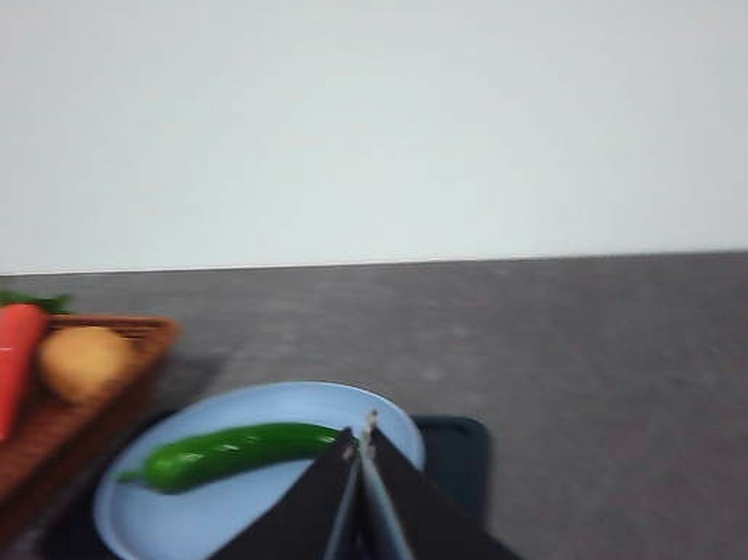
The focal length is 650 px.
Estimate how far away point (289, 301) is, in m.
0.740
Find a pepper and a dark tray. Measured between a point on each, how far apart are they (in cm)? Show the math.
Pepper: at (189, 462), depth ≈ 42.4 cm
Dark tray: at (456, 440), depth ≈ 46.0 cm
Gap in the image plane ≈ 17.8 cm
Depth gap = 46.0 - 42.4 = 3.6 cm
Straight-line distance = sqrt(gap in the image plane^2 + depth gap^2) = sqrt(17.8^2 + 3.6^2) = 18.2 cm
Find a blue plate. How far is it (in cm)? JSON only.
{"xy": [160, 531], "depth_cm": 40.1}
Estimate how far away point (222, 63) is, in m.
0.753
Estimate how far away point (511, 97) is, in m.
0.707
